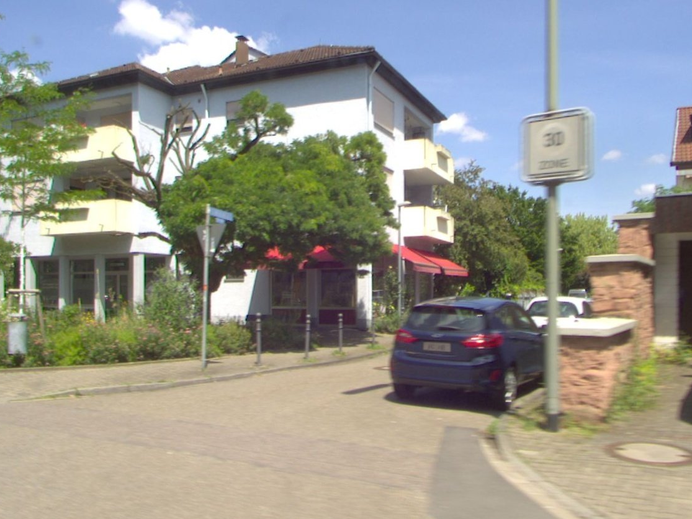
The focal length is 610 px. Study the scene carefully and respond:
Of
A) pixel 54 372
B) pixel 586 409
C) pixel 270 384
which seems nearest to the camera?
pixel 586 409

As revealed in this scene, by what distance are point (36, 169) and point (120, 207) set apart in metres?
10.8

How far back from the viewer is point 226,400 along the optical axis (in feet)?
28.7

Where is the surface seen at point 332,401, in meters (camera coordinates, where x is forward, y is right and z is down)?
(8.58, -0.20, 1.95)

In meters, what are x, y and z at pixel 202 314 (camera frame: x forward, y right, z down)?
(13.96, -3.30, 1.22)

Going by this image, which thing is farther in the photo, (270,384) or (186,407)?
(270,384)

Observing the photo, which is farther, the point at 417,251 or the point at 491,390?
the point at 417,251

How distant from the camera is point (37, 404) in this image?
28.0 ft

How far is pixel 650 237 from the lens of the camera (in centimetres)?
1043

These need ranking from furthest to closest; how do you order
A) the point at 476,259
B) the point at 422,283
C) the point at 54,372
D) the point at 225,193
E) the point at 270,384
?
the point at 476,259
the point at 422,283
the point at 225,193
the point at 54,372
the point at 270,384

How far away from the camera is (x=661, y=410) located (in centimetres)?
721

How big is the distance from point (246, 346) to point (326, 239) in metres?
4.03

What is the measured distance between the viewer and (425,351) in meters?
8.23

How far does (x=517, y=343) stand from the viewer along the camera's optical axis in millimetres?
8486

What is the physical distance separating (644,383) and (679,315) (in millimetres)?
2921

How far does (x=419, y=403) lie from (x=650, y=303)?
15.2 feet

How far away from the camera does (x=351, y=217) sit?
16708 mm

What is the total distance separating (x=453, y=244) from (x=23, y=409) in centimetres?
2347

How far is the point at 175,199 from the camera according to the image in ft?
53.8

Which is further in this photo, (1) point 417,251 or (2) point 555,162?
(1) point 417,251

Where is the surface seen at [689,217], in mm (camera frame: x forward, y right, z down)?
(10068, 5608, -653)

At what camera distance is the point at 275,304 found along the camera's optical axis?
24.5 meters

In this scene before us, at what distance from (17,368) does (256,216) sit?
5617 millimetres
